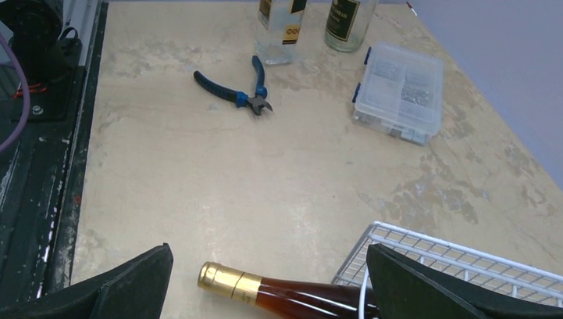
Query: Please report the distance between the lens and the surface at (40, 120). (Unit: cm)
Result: 47.7
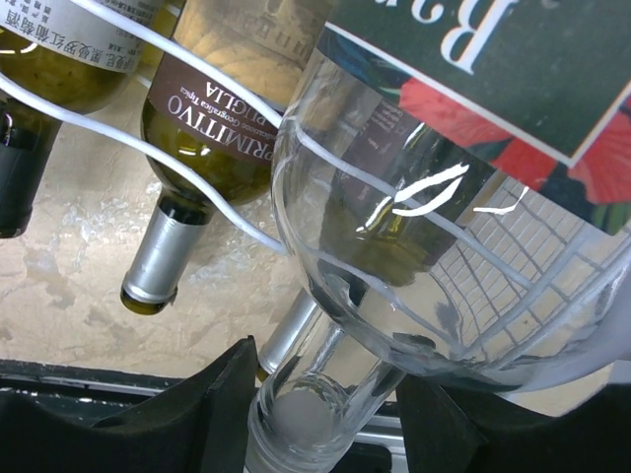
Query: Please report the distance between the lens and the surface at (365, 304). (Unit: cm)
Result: 9.5
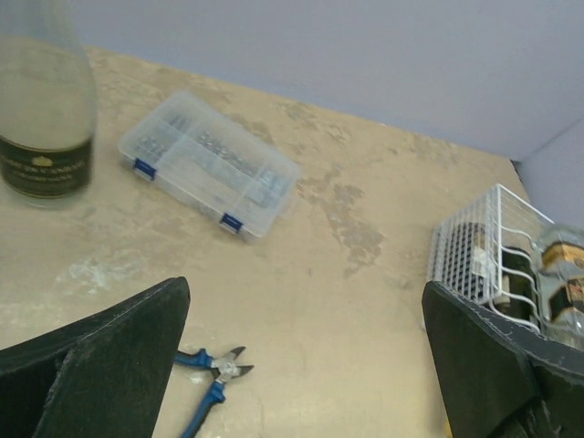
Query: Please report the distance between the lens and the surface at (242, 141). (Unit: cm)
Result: 54.8
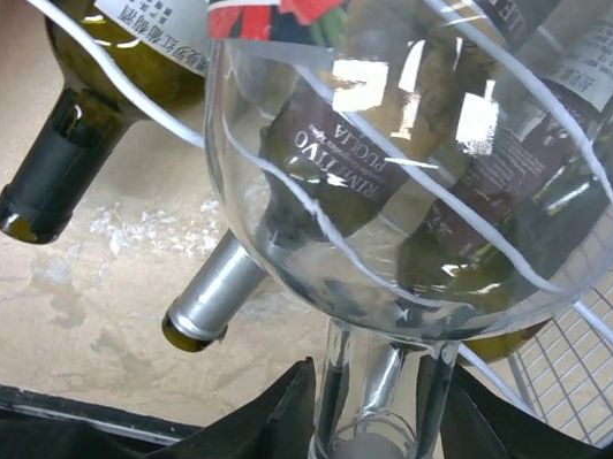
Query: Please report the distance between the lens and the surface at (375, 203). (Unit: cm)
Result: 8.7
